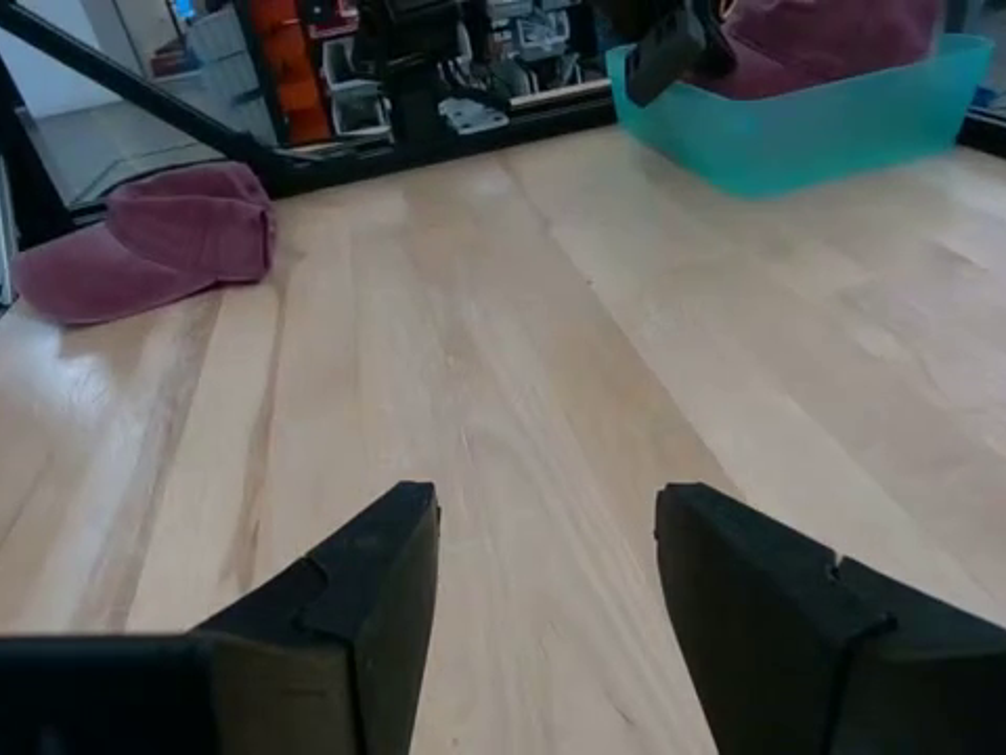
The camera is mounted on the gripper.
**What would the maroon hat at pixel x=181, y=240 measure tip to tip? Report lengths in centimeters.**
Maybe 18.8 cm.

